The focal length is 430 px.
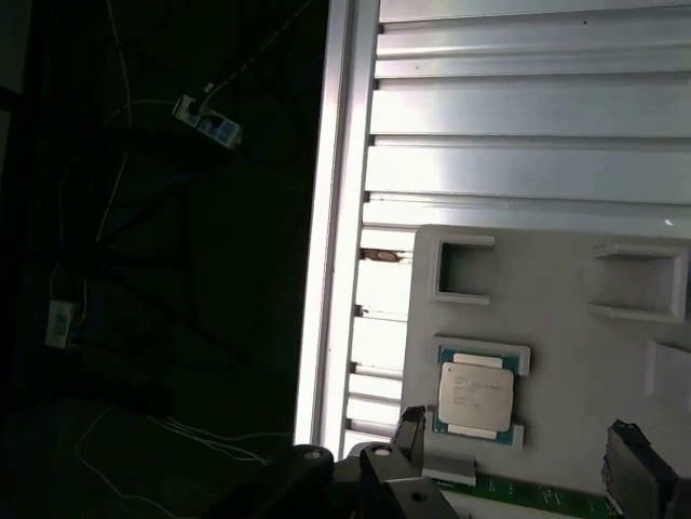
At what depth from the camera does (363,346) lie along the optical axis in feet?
0.955

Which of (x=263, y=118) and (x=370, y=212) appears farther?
(x=263, y=118)

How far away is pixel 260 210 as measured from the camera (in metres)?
1.134

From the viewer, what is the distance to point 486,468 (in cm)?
26.1

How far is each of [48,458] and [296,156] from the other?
1.173 m

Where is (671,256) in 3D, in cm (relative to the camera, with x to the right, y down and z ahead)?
(16.4, -0.6, 21.2)

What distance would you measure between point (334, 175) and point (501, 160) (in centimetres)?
10.9

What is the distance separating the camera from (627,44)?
25.5 cm

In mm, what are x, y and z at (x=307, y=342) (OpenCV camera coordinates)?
(-25, 51, 297)

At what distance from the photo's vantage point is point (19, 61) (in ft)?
4.164

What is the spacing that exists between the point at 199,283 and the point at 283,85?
1.889ft

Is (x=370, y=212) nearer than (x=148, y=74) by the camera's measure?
Yes

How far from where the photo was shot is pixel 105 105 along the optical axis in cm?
125.9

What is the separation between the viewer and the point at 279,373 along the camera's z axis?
43.95 inches

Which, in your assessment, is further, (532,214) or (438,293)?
(532,214)

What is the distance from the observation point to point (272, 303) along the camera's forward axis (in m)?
1.122

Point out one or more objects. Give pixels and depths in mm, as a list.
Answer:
- cpu (475, 395): 256 mm

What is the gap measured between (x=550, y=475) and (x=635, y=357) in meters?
0.085
